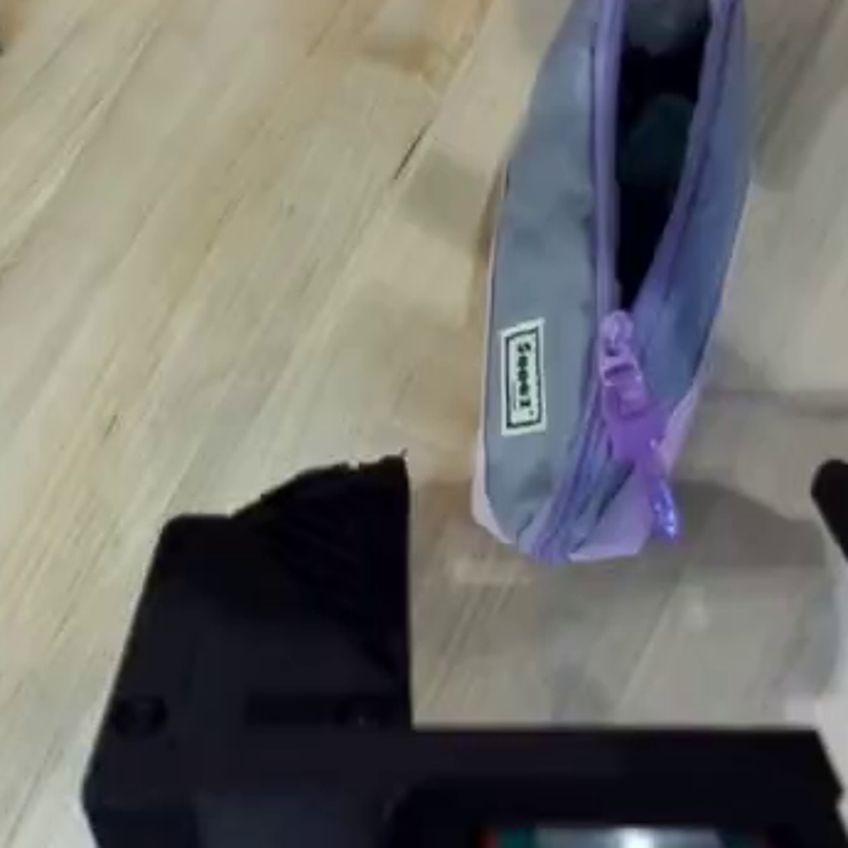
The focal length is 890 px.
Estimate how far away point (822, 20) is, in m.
0.39
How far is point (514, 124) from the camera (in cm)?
39.3
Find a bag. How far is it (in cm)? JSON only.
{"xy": [596, 468], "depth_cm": 28.5}
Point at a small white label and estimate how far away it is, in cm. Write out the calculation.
Position in the image: (524, 419)
Opposite edges: (523, 323), (523, 433)
Size in the image = 433 - 323 = 110 px
Real size ≈ 3.9 cm
Distance from the camera = focal length * real size / size in the image = 890 * 3.9 / 110 = 31.6 cm
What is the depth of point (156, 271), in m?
0.40
